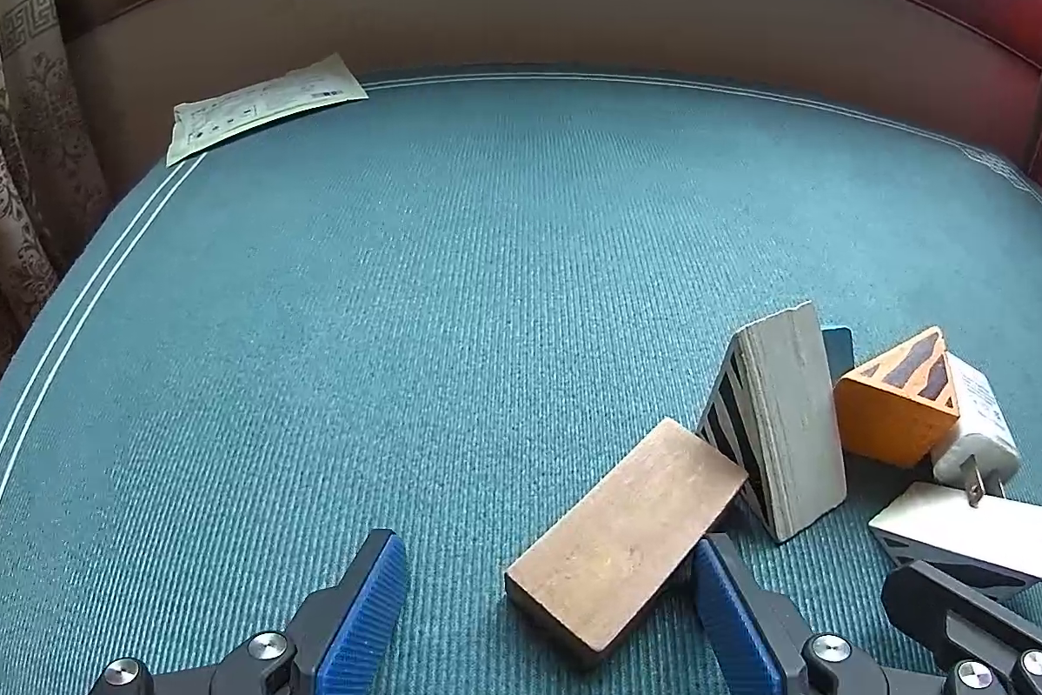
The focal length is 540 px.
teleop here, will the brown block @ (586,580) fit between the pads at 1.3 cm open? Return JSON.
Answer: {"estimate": false}
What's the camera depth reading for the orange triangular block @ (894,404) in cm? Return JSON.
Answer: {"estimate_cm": 12.5}
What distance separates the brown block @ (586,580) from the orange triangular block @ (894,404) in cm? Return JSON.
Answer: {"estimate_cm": 9.6}
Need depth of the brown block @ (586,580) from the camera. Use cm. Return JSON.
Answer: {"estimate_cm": 10.9}
